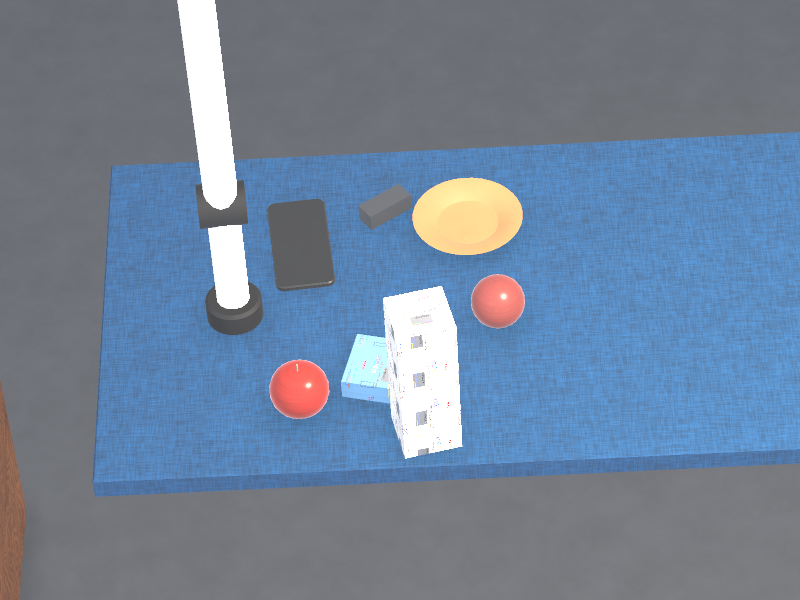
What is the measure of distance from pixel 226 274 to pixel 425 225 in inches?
11.84

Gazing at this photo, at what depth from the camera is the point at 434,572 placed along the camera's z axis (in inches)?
180.00

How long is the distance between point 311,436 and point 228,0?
178.0 cm

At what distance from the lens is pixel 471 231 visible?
4.058m

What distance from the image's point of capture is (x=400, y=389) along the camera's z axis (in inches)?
146.19

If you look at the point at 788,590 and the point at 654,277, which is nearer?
the point at 654,277

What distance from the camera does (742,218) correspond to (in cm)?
405.8

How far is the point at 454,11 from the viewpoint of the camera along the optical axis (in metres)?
5.422

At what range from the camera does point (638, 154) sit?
4.149 meters

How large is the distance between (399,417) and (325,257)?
33.6 centimetres

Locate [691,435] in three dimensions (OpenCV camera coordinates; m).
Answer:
(0.348, 0.162, 3.807)

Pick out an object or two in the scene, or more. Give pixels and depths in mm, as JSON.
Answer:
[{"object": "phone", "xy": [300, 245], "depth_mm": 4049}]

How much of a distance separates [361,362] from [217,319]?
197 millimetres

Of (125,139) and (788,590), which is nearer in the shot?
(788,590)

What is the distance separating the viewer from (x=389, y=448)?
3.814m

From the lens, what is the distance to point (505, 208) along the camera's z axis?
13.370 ft

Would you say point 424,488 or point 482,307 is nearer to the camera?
point 482,307

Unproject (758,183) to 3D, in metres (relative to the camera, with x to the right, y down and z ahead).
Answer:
(0.461, -0.150, 4.101)
